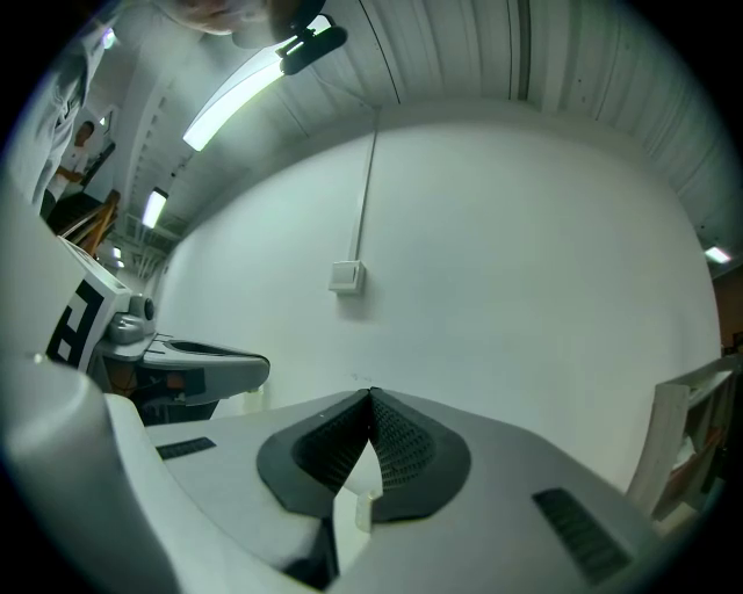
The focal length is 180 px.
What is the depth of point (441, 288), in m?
0.417
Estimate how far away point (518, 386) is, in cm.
29.7
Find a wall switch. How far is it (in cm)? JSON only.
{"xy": [344, 275], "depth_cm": 46.8}
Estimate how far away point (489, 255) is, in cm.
39.7
